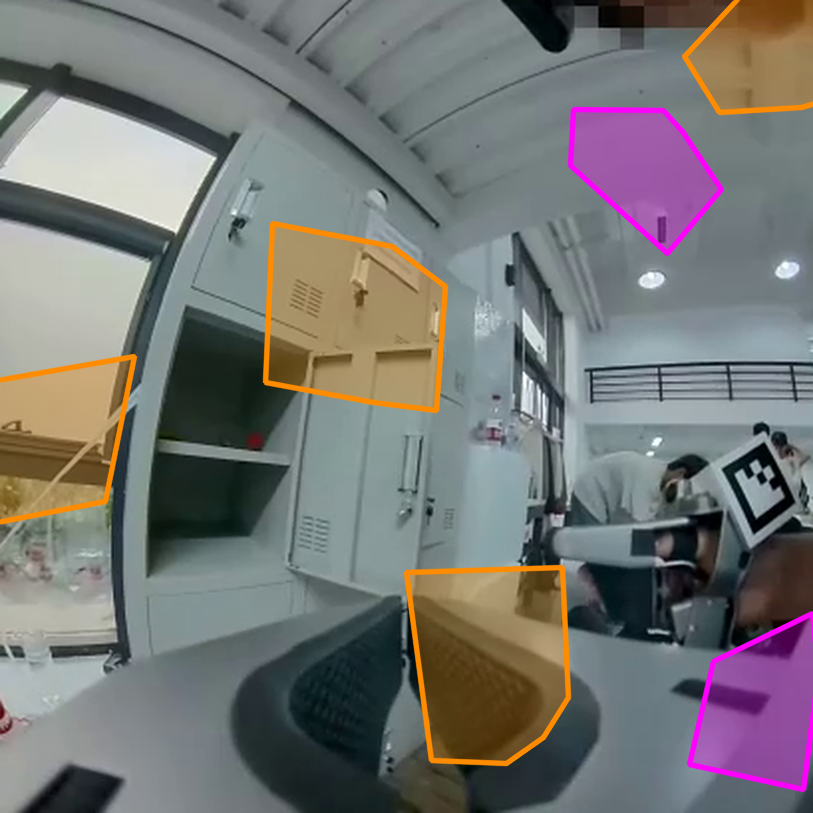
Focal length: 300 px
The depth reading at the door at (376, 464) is 19.5 in.
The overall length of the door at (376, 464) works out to 15.9 in.
